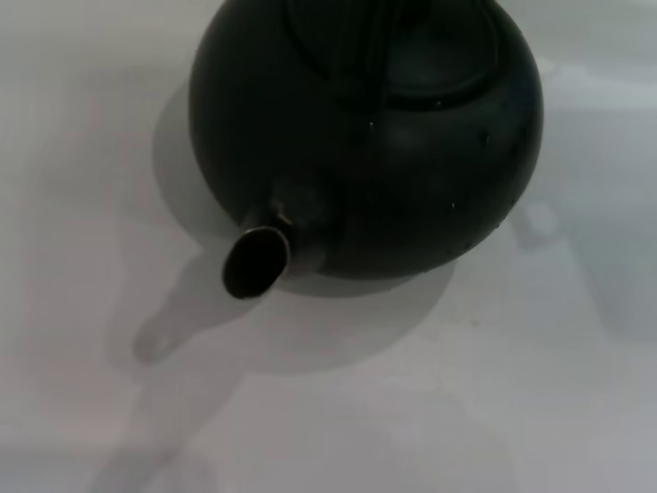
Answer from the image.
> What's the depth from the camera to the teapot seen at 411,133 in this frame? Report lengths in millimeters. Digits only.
189
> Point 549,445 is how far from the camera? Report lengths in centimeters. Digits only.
24
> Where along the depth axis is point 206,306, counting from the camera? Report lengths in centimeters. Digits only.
25
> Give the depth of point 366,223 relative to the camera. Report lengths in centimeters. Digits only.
20
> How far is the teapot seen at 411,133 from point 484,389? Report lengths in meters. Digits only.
0.12
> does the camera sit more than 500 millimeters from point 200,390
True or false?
False
